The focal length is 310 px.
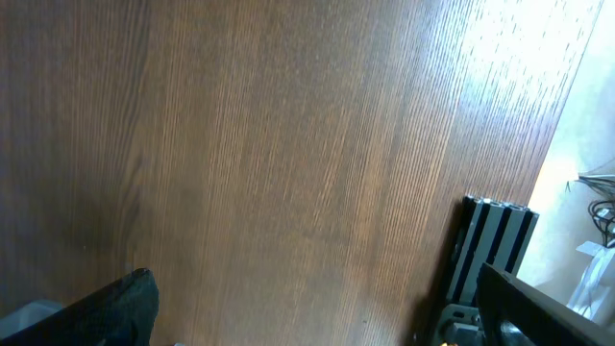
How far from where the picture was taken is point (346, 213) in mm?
313

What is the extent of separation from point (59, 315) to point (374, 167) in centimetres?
26.6

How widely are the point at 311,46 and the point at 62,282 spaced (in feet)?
1.220

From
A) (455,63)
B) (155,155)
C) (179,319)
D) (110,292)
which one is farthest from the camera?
(179,319)

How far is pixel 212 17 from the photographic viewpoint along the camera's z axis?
0.277 metres

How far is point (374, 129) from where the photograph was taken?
11.54 inches

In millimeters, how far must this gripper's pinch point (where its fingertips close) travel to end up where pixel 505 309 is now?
54

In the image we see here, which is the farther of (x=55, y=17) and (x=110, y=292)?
(x=55, y=17)

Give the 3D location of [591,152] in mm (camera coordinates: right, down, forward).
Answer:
(268, -18, 289)

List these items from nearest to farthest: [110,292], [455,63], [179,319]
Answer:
[110,292], [455,63], [179,319]

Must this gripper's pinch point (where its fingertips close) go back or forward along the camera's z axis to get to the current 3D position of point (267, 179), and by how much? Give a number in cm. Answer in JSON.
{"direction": "forward", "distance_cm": 21.4}

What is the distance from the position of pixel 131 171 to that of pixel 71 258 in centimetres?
12.8

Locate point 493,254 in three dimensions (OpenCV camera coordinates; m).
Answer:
(0.181, 0.079, 0.296)

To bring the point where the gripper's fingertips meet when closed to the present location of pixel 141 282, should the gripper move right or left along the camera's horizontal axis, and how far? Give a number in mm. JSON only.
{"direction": "left", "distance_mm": 46}

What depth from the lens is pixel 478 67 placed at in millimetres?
277

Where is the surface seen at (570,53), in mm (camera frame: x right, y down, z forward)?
(232, -104, 270)

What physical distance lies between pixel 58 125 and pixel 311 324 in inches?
13.17

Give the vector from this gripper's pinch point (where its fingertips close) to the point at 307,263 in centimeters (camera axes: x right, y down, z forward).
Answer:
(0.4, 6.2, 23.3)

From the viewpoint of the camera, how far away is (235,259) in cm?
33.1

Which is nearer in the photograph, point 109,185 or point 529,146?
point 529,146

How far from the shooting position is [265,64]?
285mm

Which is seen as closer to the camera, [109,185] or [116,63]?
[116,63]

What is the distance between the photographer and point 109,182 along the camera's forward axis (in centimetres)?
31.8

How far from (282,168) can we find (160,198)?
5.11 inches

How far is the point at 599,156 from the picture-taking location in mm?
289

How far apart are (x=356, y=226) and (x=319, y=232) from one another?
38mm

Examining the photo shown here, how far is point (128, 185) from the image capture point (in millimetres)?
318
